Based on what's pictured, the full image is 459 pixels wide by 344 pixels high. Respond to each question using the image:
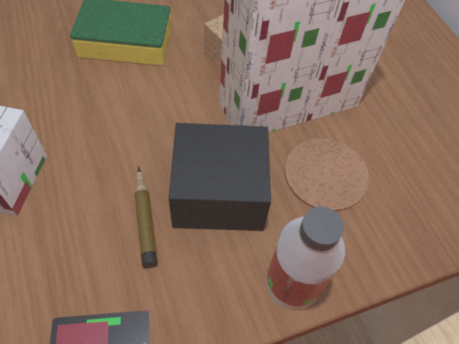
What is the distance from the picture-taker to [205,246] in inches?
17.98

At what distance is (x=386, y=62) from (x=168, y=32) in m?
0.289

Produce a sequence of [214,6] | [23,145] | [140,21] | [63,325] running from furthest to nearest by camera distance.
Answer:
[214,6] → [140,21] → [23,145] → [63,325]

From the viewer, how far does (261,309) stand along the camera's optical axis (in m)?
0.427

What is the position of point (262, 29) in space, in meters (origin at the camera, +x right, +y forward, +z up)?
(0.028, 0.392, 0.122)

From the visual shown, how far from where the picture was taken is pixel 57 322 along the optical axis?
0.410 meters

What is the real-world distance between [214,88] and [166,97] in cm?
6.0

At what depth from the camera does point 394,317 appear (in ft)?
3.519

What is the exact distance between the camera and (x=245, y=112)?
1.587 feet

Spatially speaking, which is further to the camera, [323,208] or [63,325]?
[63,325]

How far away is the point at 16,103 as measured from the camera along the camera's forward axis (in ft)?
1.767

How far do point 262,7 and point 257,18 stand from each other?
1.1cm

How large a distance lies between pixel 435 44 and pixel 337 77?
0.226 m

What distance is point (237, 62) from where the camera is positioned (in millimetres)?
445

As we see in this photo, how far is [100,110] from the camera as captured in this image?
1.770ft

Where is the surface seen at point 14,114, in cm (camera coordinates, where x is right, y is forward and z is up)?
(-20.2, 43.1, 5.4)
